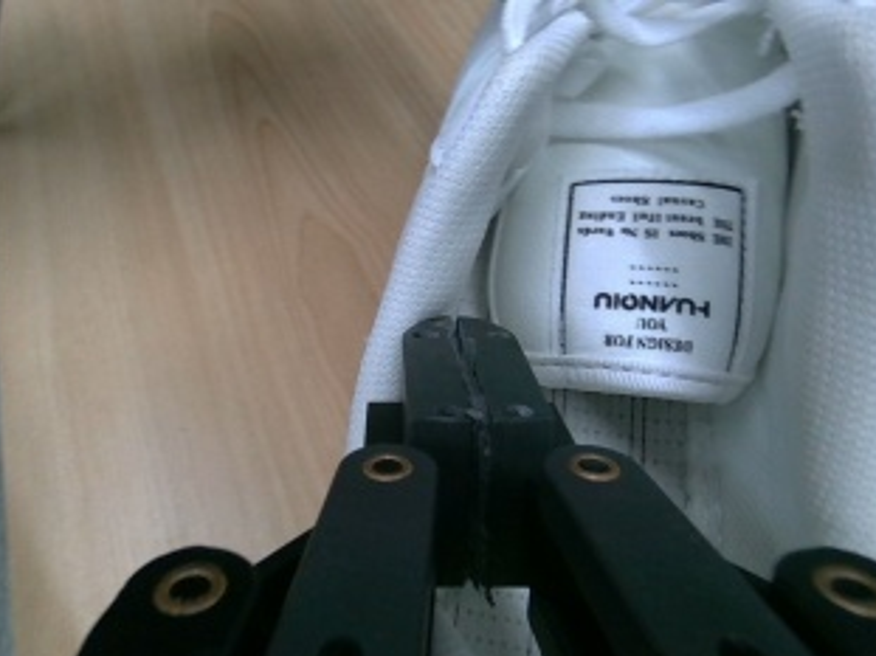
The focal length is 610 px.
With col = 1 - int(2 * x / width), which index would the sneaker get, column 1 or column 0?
column 0
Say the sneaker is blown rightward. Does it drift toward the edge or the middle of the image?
the edge
